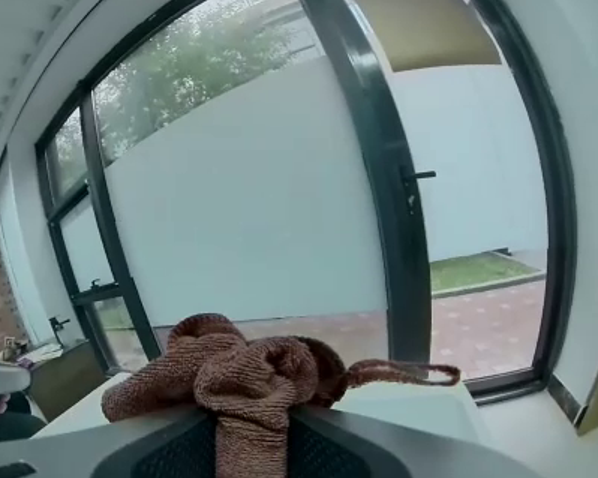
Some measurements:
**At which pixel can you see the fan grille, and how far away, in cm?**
This photo doesn't show any fan grille.

